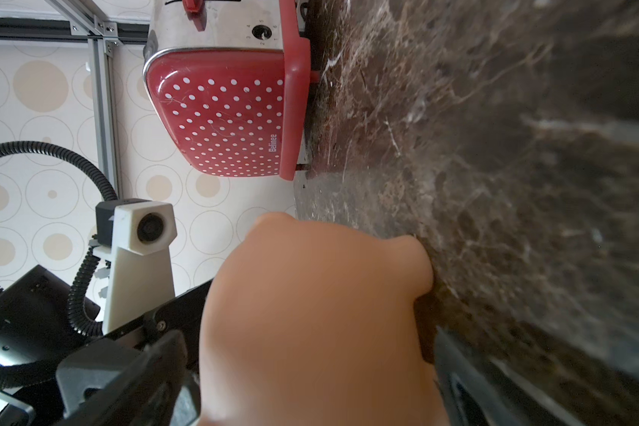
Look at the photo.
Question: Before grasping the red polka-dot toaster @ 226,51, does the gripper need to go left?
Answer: yes

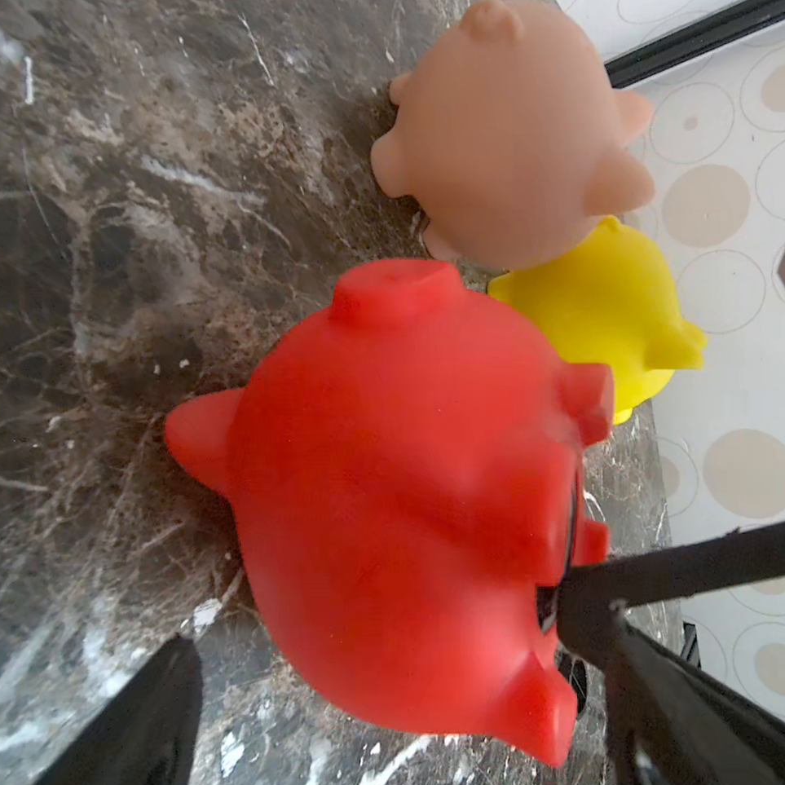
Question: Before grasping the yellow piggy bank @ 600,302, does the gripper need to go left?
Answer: no

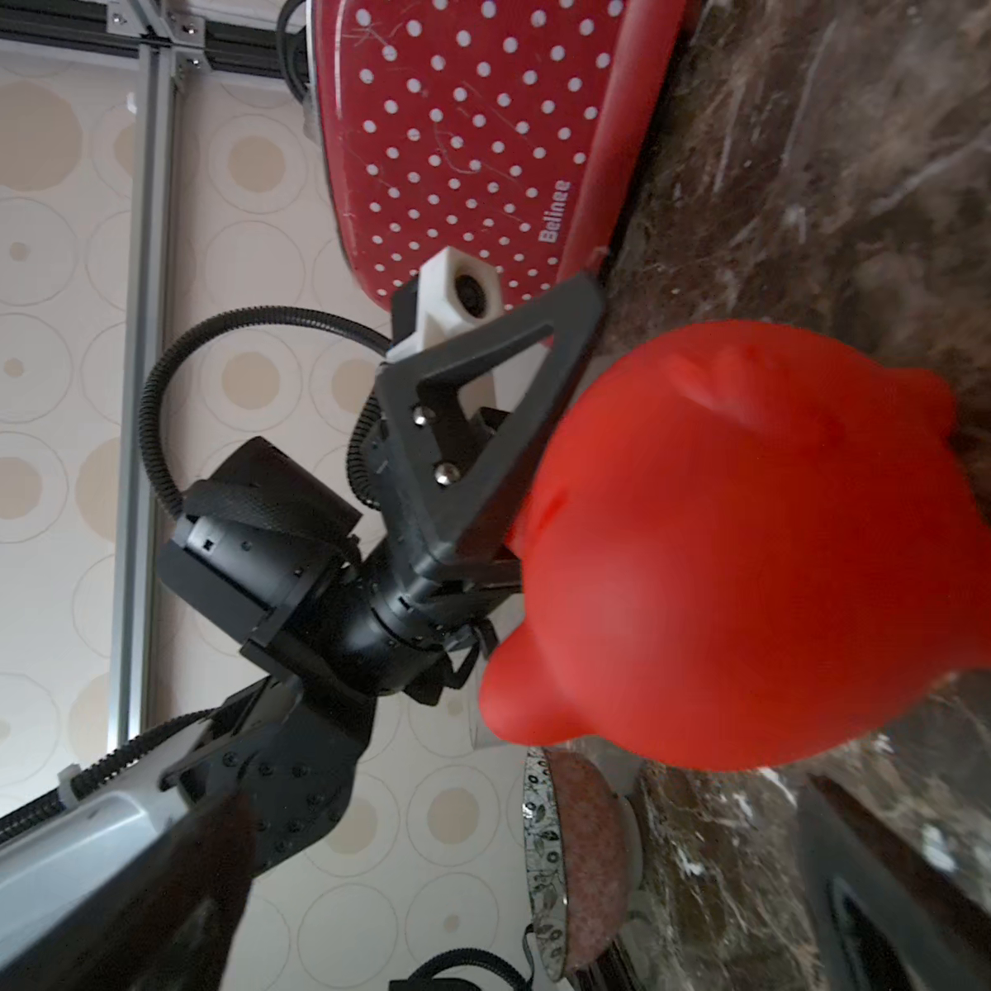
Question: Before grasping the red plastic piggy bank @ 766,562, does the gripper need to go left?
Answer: no

